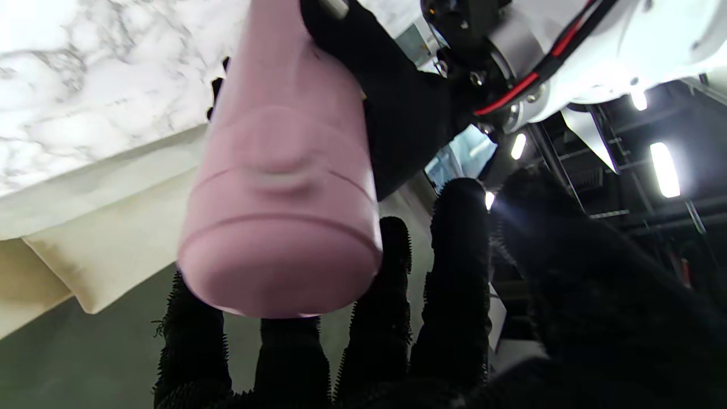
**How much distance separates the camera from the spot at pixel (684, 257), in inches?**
Estimated at 108.5 inches.

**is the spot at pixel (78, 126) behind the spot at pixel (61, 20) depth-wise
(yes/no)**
yes

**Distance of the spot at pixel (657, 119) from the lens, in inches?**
The spot at pixel (657, 119) sits about 121.0 inches away.

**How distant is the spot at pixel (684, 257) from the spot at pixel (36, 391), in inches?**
~163.3 inches

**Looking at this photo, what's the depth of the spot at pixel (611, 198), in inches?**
Estimated at 129.5 inches.

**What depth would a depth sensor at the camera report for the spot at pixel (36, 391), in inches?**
Close to 15.6 inches.

